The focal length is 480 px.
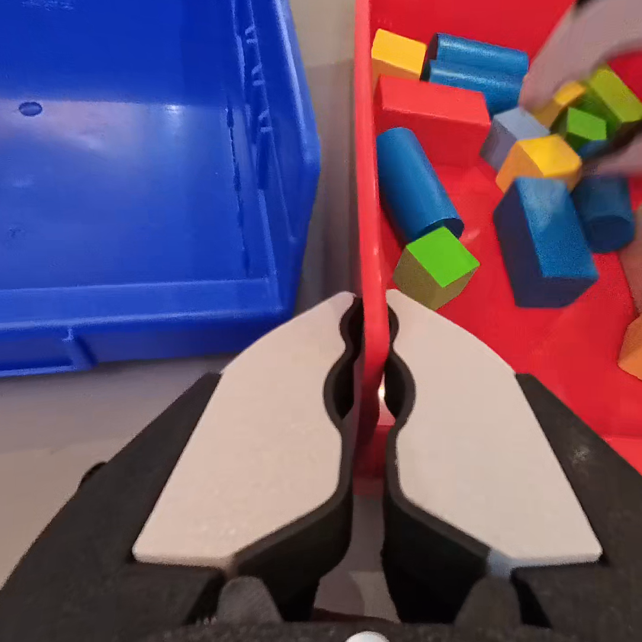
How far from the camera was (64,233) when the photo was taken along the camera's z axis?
0.719 ft

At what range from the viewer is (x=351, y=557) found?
0.549ft

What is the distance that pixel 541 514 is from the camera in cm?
6.4

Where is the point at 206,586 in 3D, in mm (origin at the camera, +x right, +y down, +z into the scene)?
(-14, 33, 61)

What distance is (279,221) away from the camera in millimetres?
149

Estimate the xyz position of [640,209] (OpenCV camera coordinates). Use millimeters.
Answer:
(169, -59, 234)

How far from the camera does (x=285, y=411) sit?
87mm

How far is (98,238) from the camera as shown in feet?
0.721

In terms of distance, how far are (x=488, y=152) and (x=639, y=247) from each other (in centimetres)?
9.8

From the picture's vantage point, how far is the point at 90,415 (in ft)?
0.601

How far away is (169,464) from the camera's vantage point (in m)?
0.079

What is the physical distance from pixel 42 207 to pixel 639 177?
0.318 metres

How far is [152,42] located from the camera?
29.1 centimetres

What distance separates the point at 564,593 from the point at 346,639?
0.028m

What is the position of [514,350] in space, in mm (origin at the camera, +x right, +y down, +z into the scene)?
(92, 14, 214)
